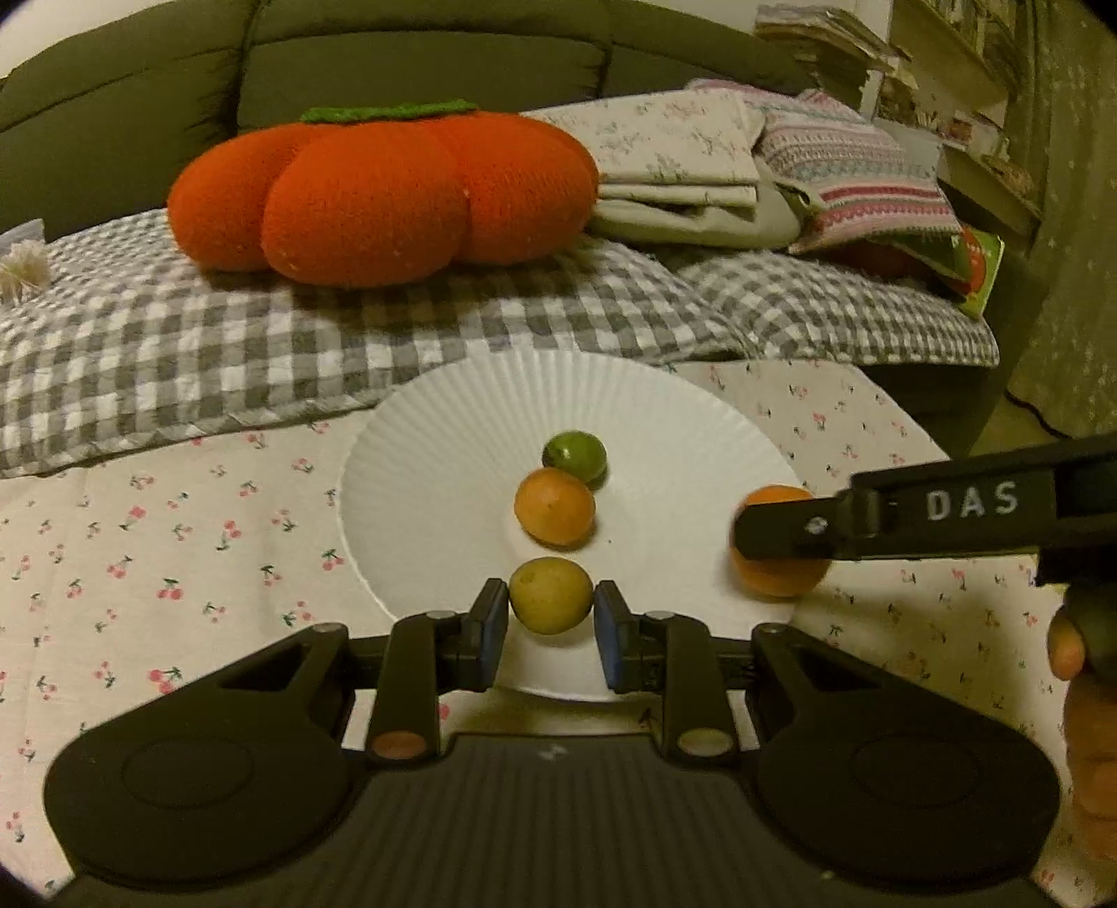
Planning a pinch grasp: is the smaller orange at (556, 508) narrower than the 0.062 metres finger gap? yes
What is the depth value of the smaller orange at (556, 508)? 0.225 metres
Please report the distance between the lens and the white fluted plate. 0.245 metres
